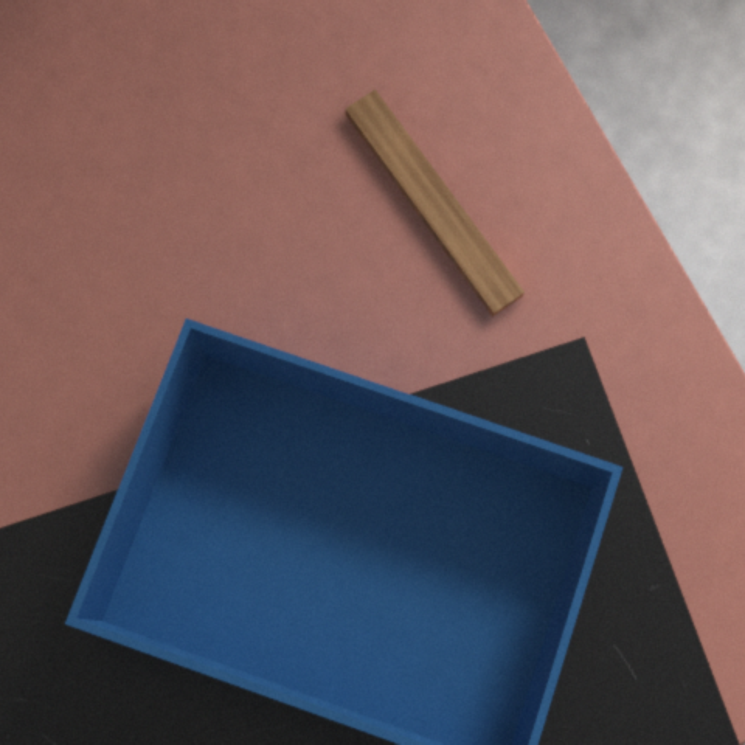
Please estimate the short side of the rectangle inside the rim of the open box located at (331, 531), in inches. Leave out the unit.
6.5

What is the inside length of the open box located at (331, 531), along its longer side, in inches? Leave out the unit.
9.5

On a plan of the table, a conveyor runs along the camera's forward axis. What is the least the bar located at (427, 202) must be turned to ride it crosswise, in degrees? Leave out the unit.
56

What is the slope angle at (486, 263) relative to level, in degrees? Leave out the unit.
0

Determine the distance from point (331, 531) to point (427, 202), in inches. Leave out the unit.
8.2

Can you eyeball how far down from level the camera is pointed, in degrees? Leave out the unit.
77

